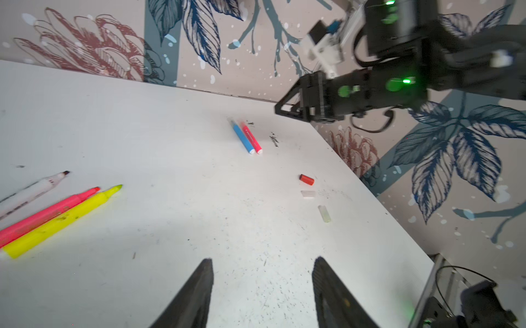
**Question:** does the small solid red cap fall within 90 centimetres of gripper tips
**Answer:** Yes.

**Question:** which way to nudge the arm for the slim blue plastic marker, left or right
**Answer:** Left.

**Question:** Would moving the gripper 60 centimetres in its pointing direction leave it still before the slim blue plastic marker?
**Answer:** No.

